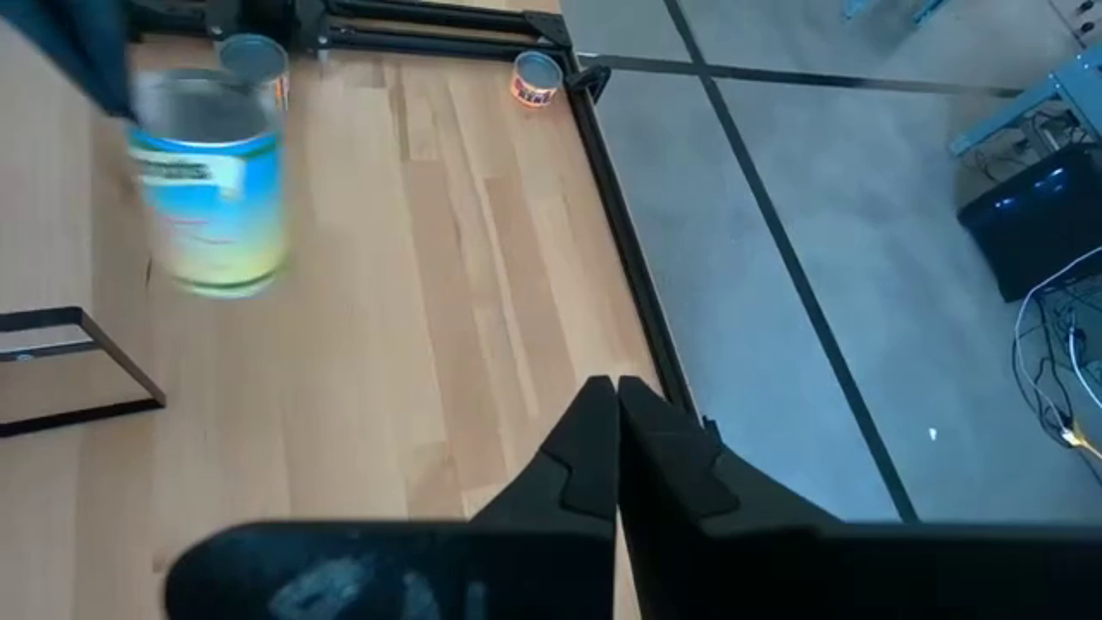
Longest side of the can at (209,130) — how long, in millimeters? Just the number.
117
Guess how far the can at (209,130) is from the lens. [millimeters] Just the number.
252
